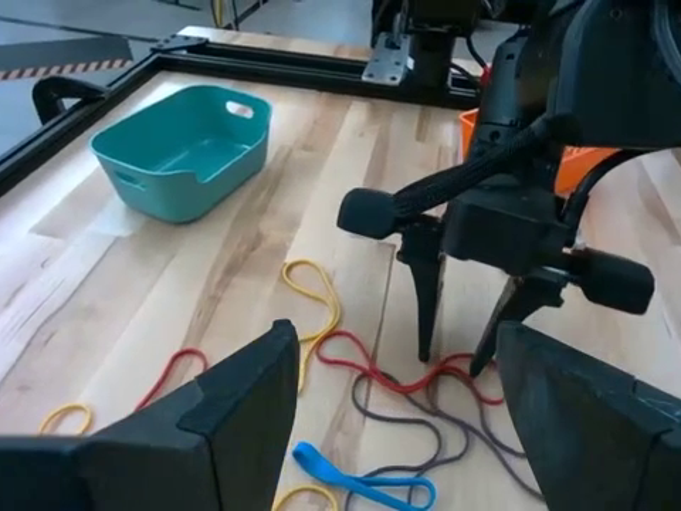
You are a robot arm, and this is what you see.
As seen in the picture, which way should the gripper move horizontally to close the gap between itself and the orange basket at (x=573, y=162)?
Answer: right
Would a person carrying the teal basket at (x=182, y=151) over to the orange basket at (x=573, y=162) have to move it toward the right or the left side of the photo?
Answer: right
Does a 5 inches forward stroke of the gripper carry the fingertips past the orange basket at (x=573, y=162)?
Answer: No.
